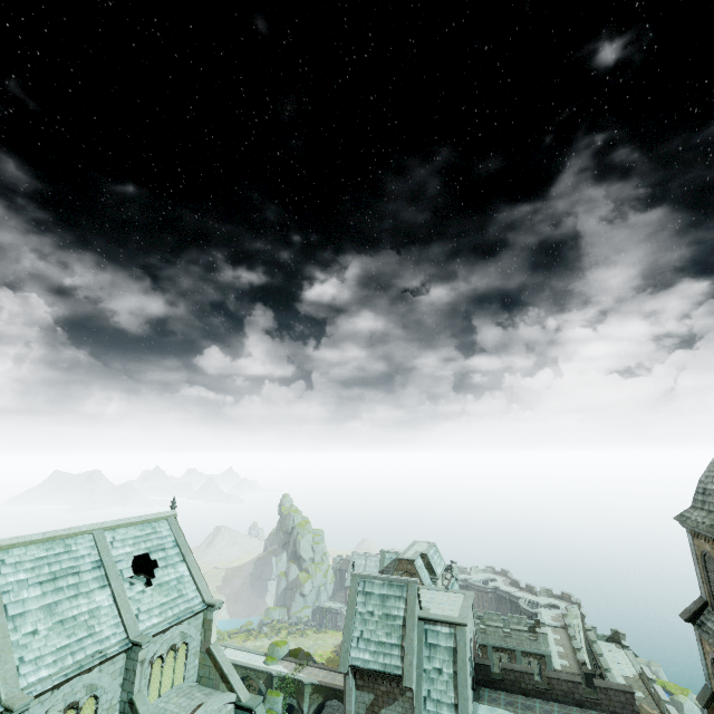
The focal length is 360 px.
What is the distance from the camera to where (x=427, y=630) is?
26.6 meters

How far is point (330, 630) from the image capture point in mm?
76625

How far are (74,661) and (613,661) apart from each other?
1981 inches

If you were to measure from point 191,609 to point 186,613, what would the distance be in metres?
0.46

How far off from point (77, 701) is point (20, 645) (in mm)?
4138

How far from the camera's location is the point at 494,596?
7294 centimetres

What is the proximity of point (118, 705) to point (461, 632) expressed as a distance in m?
21.6

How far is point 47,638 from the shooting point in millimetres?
18172

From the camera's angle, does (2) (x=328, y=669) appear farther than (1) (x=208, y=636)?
Yes

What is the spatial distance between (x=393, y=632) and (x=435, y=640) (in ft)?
10.3

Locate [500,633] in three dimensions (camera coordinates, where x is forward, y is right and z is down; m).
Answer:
(43.47, 17.46, 33.62)

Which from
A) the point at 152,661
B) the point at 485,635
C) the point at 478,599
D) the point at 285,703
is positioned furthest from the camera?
the point at 478,599

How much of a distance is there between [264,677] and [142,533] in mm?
43161

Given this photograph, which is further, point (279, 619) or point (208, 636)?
point (279, 619)

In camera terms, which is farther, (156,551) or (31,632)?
(156,551)

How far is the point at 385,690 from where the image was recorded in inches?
985

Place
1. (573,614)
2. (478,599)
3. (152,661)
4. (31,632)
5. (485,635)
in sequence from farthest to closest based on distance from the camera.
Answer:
(478,599)
(573,614)
(485,635)
(152,661)
(31,632)

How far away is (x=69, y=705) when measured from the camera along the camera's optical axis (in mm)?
17750

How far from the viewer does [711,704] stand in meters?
22.7

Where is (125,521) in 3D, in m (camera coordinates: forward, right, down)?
(25.91, -16.80, 11.94)

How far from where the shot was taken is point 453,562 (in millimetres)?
67125

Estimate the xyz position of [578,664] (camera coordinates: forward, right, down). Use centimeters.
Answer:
(4653, 2886, 4006)

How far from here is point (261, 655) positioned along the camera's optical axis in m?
57.0
